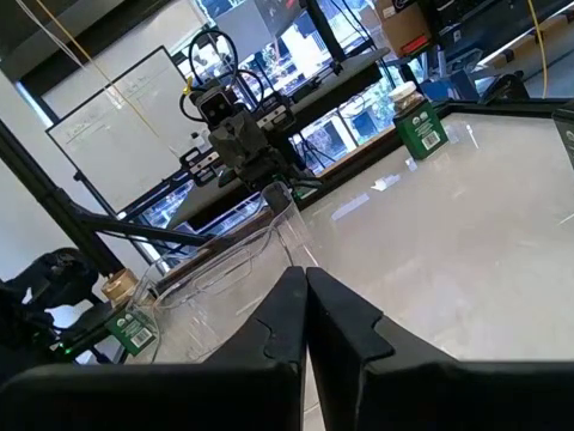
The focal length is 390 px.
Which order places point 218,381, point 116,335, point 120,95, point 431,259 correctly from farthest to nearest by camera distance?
point 120,95
point 116,335
point 431,259
point 218,381

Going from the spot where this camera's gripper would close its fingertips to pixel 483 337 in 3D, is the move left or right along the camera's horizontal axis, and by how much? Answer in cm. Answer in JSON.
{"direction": "right", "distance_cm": 14.1}

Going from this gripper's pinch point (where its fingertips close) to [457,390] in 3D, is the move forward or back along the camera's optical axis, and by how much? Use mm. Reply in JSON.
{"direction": "back", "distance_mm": 74}

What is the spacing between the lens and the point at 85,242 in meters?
0.70

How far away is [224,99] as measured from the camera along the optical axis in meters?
0.58

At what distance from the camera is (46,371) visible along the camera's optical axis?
0.111 feet

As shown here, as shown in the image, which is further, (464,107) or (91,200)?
(91,200)

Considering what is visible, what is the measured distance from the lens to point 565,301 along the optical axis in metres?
0.28

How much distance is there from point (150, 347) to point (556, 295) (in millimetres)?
560

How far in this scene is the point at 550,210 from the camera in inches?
14.47

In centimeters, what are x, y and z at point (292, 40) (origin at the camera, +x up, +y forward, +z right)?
(107.7, 238.4, 3.0)

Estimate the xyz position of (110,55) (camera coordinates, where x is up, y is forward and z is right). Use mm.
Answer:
(988, 2336, -1093)

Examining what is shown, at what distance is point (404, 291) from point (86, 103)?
2183 millimetres

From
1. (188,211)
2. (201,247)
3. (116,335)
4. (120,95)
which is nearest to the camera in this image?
(116,335)

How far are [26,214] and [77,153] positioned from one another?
0.46 metres

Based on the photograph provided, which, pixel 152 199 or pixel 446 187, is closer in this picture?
pixel 446 187

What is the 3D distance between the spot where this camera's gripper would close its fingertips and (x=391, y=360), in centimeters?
5.2

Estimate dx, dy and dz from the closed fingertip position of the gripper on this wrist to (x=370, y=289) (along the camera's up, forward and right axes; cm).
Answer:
(-6.0, 31.2, 8.4)

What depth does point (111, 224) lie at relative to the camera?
0.73 meters

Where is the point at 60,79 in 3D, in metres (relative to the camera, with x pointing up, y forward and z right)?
(0.846, 2.331, -1.413)

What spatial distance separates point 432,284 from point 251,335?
13.42 inches

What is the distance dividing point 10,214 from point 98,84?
0.94 metres

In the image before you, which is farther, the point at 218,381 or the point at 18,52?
the point at 18,52

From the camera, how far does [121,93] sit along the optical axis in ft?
6.83

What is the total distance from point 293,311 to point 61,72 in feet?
9.18

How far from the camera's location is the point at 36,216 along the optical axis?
2127mm

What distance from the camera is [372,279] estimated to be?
0.43 metres
